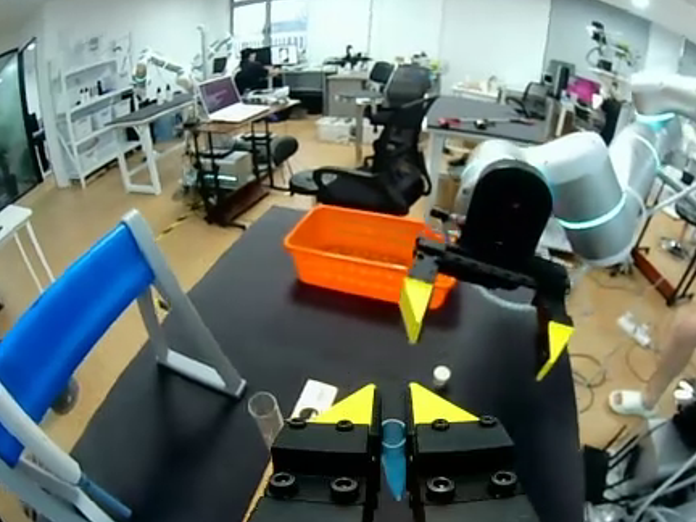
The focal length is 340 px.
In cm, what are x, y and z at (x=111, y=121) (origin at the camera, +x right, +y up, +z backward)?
(-230.5, 129.8, -249.8)

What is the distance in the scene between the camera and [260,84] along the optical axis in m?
4.463

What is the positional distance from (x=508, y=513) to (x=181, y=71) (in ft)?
9.607

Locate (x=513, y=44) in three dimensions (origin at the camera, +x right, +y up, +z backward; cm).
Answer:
(227.5, 316.9, -379.4)

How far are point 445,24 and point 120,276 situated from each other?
17.197 ft

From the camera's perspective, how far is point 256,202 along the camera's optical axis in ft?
8.362

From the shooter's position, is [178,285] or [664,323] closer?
[178,285]

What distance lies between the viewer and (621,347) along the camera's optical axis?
4.365 ft

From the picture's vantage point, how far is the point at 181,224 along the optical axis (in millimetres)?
2351

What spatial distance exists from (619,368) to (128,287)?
1871mm

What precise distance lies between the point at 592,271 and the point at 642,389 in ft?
3.097

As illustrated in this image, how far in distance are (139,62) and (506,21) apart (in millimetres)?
4603

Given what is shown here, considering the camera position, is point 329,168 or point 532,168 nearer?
point 532,168

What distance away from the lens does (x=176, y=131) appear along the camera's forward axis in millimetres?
4176

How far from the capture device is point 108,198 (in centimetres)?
282.5

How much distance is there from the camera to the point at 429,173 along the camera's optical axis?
71.48 inches

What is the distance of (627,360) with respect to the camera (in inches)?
49.49

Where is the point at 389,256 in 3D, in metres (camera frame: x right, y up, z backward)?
(0.081, 0.008, -0.677)

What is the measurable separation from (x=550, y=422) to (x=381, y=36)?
5329 mm

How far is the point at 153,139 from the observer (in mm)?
4098

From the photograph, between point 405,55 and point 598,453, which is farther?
point 405,55

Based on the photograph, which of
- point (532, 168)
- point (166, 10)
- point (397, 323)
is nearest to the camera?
point (532, 168)

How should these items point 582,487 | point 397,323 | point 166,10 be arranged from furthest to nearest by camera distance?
point 166,10 → point 397,323 → point 582,487
